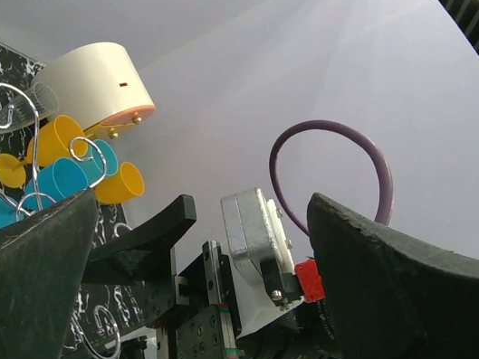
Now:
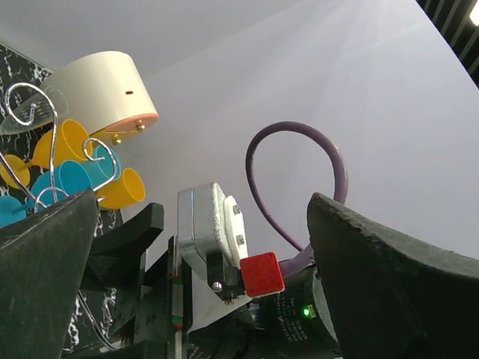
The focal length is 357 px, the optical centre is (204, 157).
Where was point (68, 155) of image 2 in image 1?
[61, 152]
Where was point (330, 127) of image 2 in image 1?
[332, 112]
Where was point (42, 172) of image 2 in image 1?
[38, 170]
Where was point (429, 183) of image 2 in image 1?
[436, 166]
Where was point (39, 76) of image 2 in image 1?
[31, 71]
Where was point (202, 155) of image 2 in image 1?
[202, 146]
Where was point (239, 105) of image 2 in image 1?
[238, 92]
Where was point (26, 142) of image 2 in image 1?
[21, 139]
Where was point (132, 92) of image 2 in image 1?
[126, 84]
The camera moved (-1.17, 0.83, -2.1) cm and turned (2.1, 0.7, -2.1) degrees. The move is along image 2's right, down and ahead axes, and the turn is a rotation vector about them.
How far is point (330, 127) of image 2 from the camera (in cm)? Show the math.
Match in image 1: (332, 112)
Lens distortion: small
Corrected for the turn = (332, 112) rotated by (-2.1, -0.7, 2.1) degrees = (328, 130)
Disparity in y = 130 - 127 = 3 px, too small to triangulate
Depth by eye: about 89.2 cm
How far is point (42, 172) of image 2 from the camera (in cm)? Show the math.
Match in image 1: (38, 170)
Lens distortion: small
Corrected for the turn = (38, 170) rotated by (-2.1, -0.7, 2.1) degrees = (32, 177)
Disparity in x = 32 - 42 = -10 px
Pixels from centre = 32 - 204 = -172 px
Depth = (focal length * move right - pixels from centre * move ahead) / disparity = (357 * (-1.17) - (-172) * (-2.1)) / (-10) = (-417.69 - 361.2) / (-10) = -778.89 / (-10) = 77.9 cm
